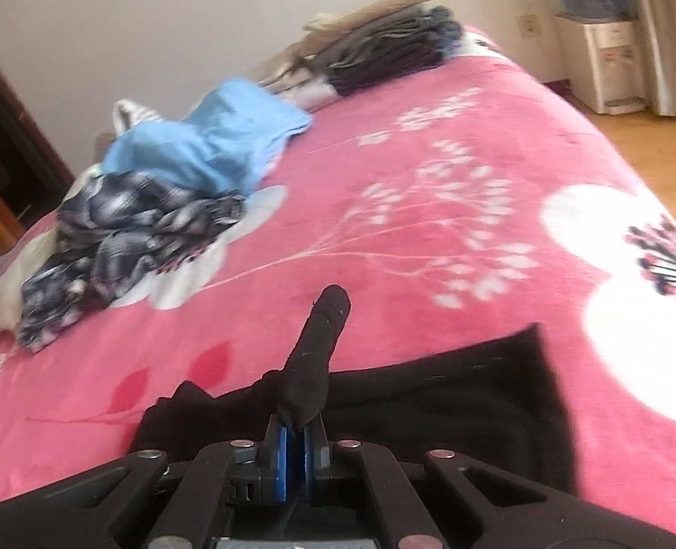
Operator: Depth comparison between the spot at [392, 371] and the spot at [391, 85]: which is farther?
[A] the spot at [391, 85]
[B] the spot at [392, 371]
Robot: A
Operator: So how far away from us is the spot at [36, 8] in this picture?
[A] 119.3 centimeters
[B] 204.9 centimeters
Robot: A
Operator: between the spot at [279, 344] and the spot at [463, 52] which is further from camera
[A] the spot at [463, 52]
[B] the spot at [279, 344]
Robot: A
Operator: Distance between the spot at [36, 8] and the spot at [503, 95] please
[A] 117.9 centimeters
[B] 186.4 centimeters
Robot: B
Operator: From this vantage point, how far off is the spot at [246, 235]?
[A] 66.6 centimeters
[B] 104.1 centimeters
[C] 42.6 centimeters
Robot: C
